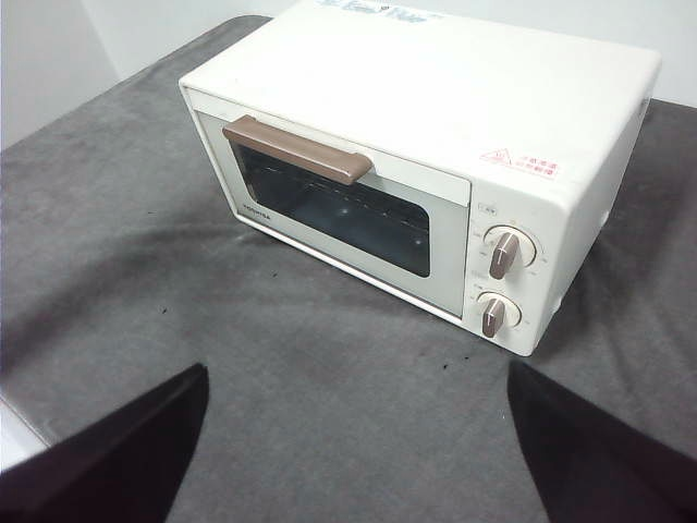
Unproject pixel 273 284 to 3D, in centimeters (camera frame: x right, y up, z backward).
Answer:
(-9.2, -2.8, -54.1)

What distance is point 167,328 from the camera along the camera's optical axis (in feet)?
1.703

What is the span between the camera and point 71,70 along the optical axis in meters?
1.317

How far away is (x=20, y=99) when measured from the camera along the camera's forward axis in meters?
1.238

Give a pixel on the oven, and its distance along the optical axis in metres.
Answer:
[437,153], 0.339 metres

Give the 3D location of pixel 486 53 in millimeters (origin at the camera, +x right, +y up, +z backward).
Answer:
(109, 174, -416)

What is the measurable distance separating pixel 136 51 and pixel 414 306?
3.824ft

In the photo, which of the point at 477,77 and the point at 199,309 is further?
the point at 199,309

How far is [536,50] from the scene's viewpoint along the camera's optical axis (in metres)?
0.410

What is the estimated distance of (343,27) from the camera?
1.579 feet

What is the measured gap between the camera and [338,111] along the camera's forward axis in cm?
38.7

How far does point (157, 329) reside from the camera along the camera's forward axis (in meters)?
0.519

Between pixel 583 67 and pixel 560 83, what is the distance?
1.17 inches

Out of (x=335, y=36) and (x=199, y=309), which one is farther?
(x=199, y=309)

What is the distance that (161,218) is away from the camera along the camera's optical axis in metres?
0.638

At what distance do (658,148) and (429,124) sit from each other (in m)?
0.410

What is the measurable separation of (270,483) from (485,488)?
0.170m

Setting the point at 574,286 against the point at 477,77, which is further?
the point at 574,286
